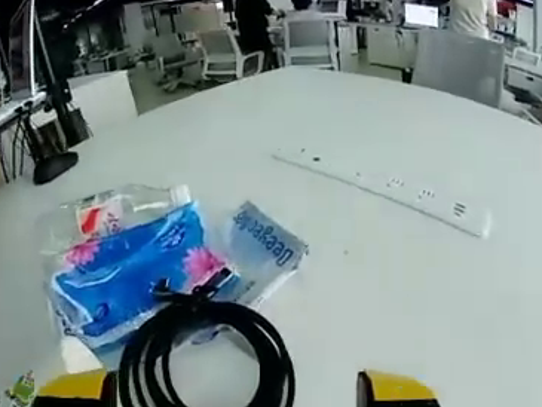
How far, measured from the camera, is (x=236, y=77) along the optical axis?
2895mm

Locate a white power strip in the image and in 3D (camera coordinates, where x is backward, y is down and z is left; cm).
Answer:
[391, 192], at (-35.1, -1.5, -14.2)

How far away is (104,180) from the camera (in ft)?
1.44

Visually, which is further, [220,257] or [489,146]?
[489,146]

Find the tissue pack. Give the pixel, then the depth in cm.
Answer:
(129, 271), 21.7 cm

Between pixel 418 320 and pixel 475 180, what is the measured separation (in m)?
0.26

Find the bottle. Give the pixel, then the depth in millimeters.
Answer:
(116, 205), 274 millimeters

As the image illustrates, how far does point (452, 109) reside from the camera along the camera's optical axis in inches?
24.55

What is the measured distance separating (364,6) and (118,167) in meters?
5.55

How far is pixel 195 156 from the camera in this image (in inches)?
18.52

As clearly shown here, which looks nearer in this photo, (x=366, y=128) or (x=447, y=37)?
(x=366, y=128)

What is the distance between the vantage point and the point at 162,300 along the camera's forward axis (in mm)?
213

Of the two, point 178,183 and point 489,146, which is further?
point 489,146

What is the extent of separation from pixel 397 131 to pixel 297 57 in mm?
2490

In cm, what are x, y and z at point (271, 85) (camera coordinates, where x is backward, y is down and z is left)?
(-82.7, -32.7, -0.7)

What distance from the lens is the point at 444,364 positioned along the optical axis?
17.4 centimetres

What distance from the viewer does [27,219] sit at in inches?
14.58

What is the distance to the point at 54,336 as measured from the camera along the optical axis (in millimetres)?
205

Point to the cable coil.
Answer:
(205, 379)

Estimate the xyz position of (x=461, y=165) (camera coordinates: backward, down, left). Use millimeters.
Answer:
(-401, -61, -283)

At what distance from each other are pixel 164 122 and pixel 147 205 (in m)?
0.41
